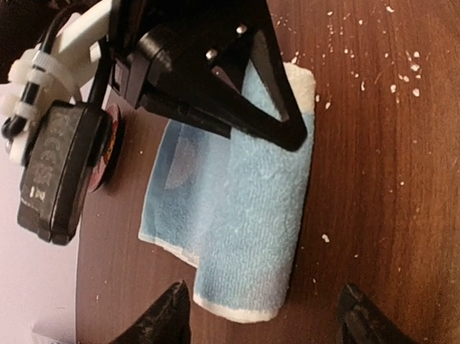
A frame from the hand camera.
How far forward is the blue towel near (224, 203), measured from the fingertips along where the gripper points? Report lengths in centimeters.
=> 4.5 centimetres.
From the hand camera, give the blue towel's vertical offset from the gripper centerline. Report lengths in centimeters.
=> Up by 1.3 centimetres.
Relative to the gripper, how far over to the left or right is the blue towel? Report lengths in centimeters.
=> Left by 1.8 centimetres.
